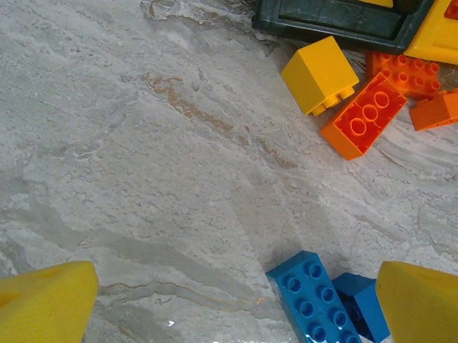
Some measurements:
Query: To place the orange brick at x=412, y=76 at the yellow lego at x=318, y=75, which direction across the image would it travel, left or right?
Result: Left.
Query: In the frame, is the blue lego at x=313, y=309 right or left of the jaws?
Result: Right.
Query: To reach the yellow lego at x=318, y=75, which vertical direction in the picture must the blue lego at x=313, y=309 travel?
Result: Up.
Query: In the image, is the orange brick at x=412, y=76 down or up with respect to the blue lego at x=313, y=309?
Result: Up.
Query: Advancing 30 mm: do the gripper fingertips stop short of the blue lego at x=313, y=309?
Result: Yes.
